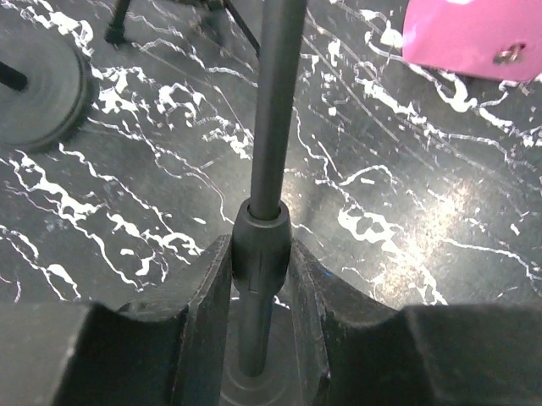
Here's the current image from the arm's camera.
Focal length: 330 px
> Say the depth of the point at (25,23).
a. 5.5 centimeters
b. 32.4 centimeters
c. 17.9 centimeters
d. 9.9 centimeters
b. 32.4 centimeters
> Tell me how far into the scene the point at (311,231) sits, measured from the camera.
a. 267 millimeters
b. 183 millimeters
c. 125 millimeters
a. 267 millimeters
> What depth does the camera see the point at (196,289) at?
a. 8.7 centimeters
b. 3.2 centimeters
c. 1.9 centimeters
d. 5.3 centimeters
a. 8.7 centimeters
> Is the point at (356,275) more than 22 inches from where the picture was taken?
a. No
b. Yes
a. No
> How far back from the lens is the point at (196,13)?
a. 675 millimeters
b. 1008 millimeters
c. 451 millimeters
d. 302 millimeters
d. 302 millimeters
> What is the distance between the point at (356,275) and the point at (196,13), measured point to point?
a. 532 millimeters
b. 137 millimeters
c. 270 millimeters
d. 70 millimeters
c. 270 millimeters
